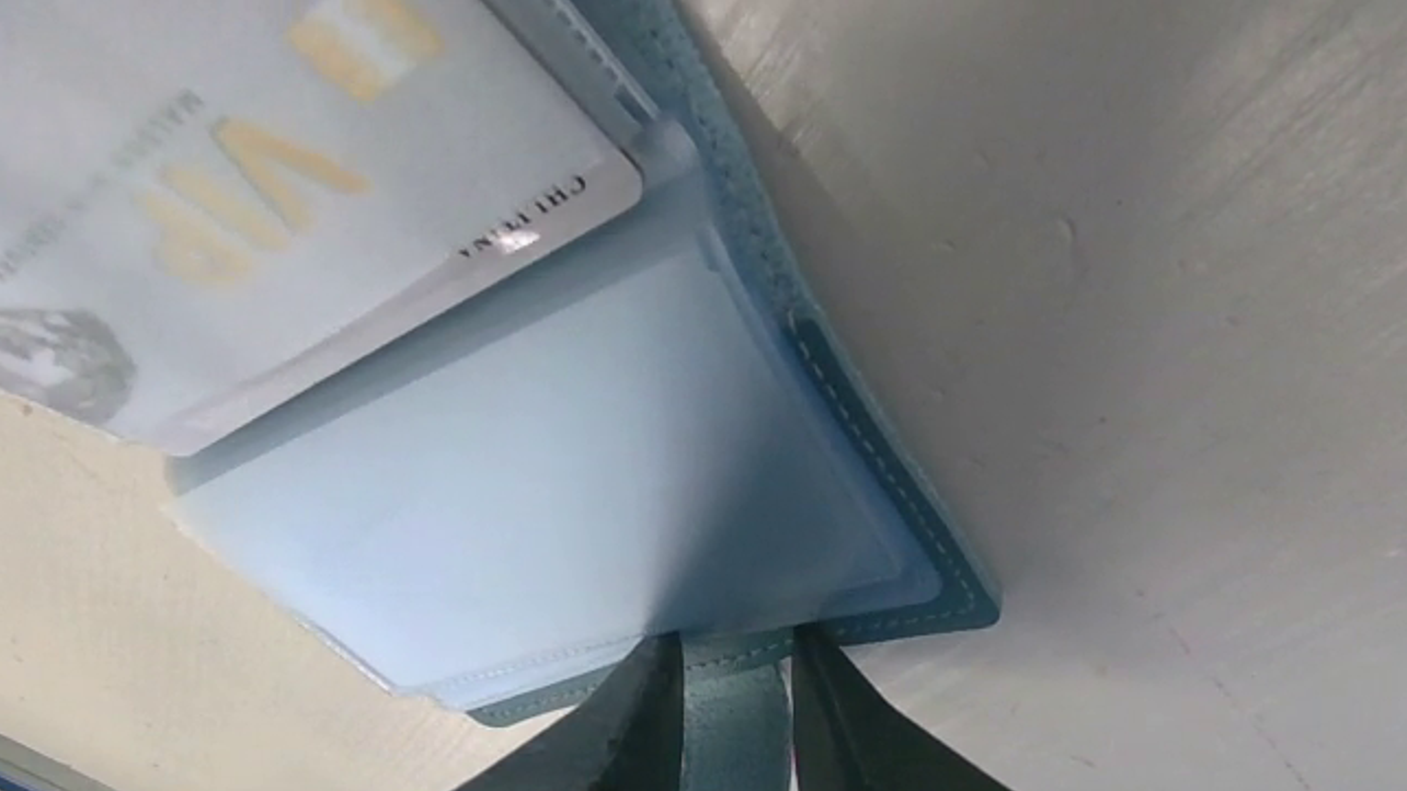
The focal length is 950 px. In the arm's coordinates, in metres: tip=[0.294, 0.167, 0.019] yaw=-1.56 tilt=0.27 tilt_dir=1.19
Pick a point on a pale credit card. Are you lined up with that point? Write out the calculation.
Pale credit card: pixel (165, 193)
Where the gripper would land: (736, 642)
Gap right in the image ≈ -0.058 m
Gap up in the image ≈ 0.073 m
Image right, in the arm's axes = (cos(yaw), sin(yaw)) = (cos(-1.56), sin(-1.56)) = (0.011, -1.000)
Image up, in the arm's axes = (-sin(yaw), cos(yaw)) = (1.000, 0.011)
Move = gap right × image right + gap up × image up = -0.058 × (0.011, -1.000) + 0.073 × (1.000, 0.011) = (0.072, 0.059) m
New position = tip + move = (0.294, 0.167) + (0.072, 0.059) = (0.366, 0.226) m
Length of the move = √(0.072² + 0.059²) = 0.093 m
Lined up (within 0.02 m)? 0.093 ≥ 0.02, so no
